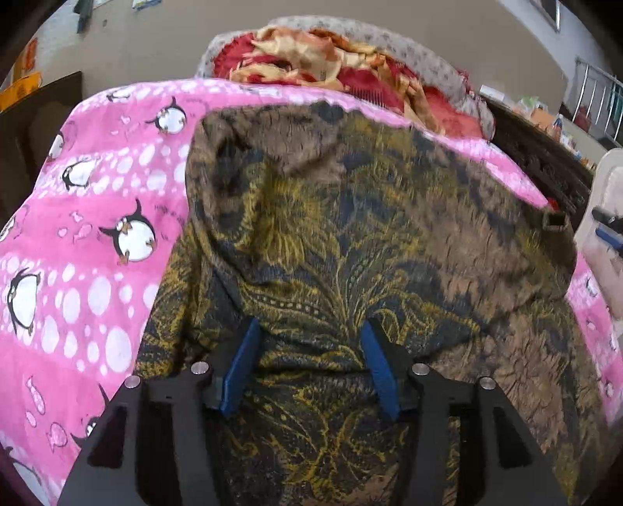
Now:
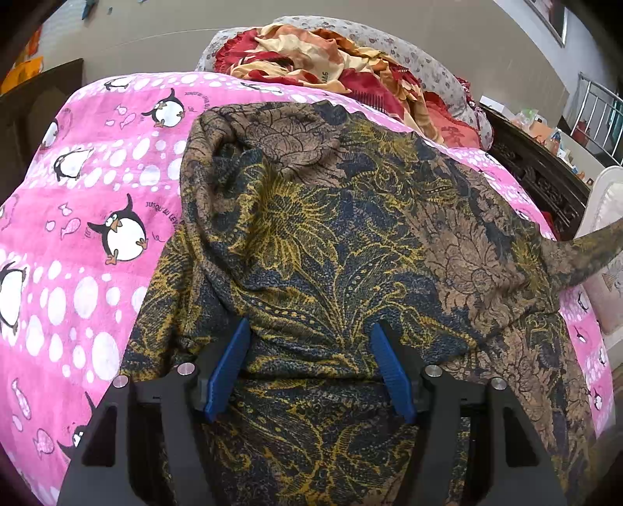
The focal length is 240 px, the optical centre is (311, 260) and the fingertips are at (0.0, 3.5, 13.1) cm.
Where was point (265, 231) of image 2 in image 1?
[269, 228]
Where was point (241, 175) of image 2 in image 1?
[244, 175]
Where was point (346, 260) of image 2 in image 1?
[348, 251]
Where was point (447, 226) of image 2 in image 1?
[447, 215]
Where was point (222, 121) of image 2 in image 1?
[224, 124]
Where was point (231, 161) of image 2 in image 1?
[234, 162]
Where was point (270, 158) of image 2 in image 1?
[271, 158]
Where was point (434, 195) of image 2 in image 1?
[433, 186]
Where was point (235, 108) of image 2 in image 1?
[236, 109]
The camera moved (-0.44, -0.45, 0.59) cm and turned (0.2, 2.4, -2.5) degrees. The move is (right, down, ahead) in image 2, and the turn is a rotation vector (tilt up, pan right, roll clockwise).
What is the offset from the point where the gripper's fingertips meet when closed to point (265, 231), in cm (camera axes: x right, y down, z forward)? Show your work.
Same point in image 1: (269, 228)
Lens distortion: small
Without the rotation = (269, 228) rotated by (-0.2, -2.4, 2.5) degrees = (260, 227)
Parallax in x = 260 - 265 = -5 px, too small to triangulate
Estimated depth ≈ 13.8 cm
Right of the camera = (x - centre x) * depth / focal length = (265 - 311) * 13.8 / 240 = -2.6 cm
Down from the camera = (y - centre y) * depth / focal length = (231 - 260) * 13.8 / 240 = -1.7 cm
Offset = (right, down, depth) - fingertips = (-2.6, -1.7, 13.8) - (0.0, 3.5, 13.1) = (-2.6, -5.2, 0.7) cm
Is that point where the fingertips would close? no
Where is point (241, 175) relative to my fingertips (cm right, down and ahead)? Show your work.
Same point in image 1: (244, 175)
Lens distortion: small
Without the rotation = (244, 175) rotated by (-0.2, -2.4, 2.5) degrees = (237, 172)
Parallax in x = 237 - 241 = -4 px, too small to triangulate
Estimated depth ≈ 14.4 cm
Right of the camera ≈ -4.5 cm
Down from the camera ≈ -5.5 cm
Offset = (right, down, depth) - fingertips = (-4.5, -5.5, 14.4) - (0.0, 3.5, 13.1) = (-4.5, -9.0, 1.3) cm
Is that point where the fingertips would close? no
